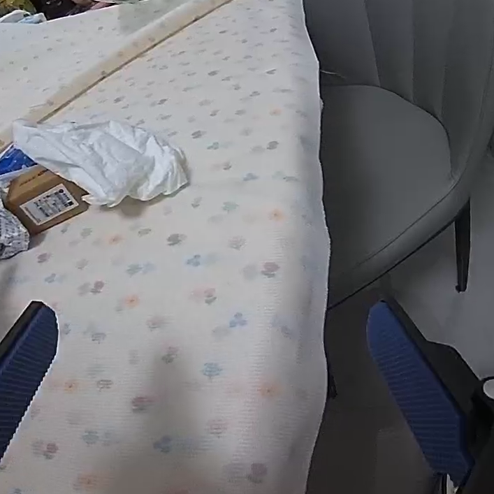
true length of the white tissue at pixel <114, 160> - 8.4 centimeters
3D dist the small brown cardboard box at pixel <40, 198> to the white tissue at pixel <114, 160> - 5.8 centimeters
